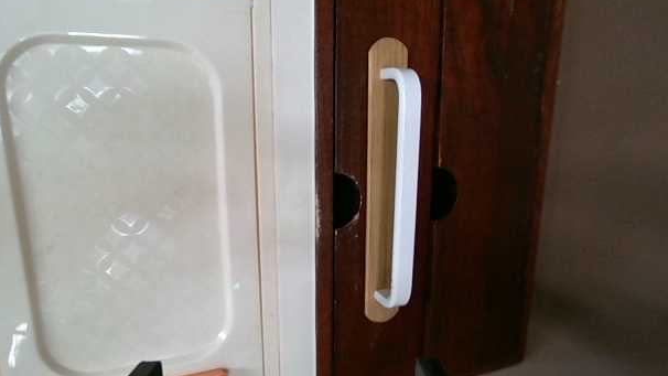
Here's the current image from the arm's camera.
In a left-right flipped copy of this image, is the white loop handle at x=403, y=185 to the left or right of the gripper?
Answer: left
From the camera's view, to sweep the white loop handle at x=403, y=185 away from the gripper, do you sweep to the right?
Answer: yes
